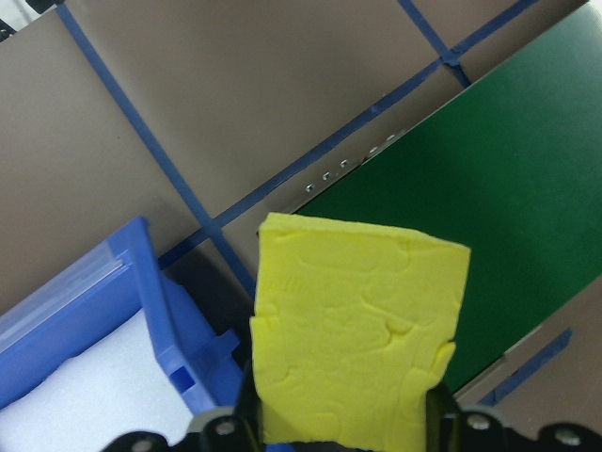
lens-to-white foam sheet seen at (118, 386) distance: 0.305 m
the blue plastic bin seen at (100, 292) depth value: 0.281 m
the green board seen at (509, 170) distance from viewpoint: 0.282 m
